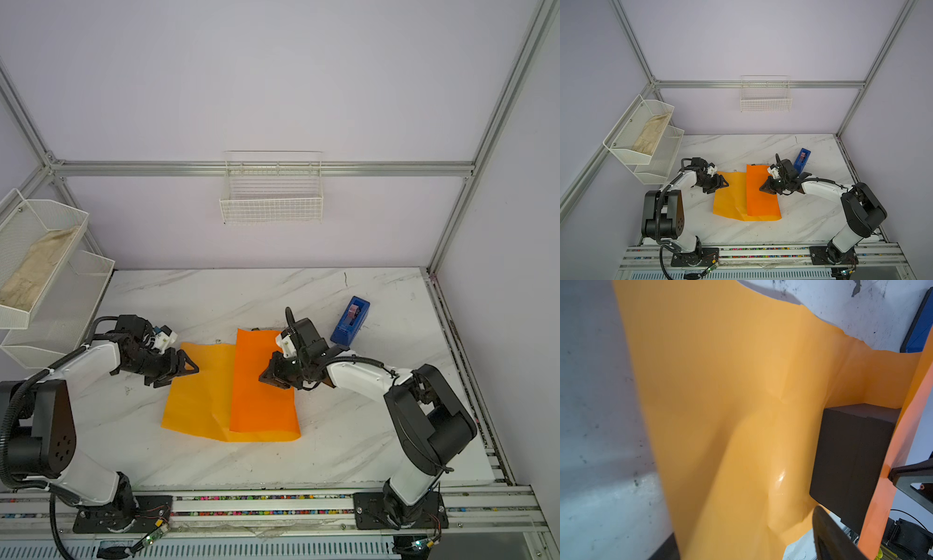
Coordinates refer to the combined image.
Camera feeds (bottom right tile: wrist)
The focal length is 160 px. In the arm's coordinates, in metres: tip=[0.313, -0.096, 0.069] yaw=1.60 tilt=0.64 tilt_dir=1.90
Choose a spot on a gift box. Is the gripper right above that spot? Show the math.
Gift box: pixel (851, 455)
Going straight down, the gripper lands at: (722, 474)
Offset right in the image: about 0.142 m
Offset up in the image: about -0.011 m (measured in the arm's xy plane; from this camera angle, the point appears above the landing spot)
Image right, in the arm's axes = (cos(yaw), sin(yaw)) = (cos(1.60), sin(1.60)) = (-0.029, 1.000)
Image up, in the arm's axes = (-sin(yaw), cos(yaw)) = (-1.000, -0.029)
Move = offset right * image right + offset up * image up = 0.142 * (-0.029, 1.000) + (-0.011) * (-1.000, -0.029) = (0.007, 0.142) m
Goal = tip + move = (0.313, -0.096) + (0.007, 0.142) = (0.320, 0.046) m
Length of the move = sqrt(0.007^2 + 0.142^2) = 0.142 m
Lined up (within 0.02 m)? 0.142 >= 0.02, so no
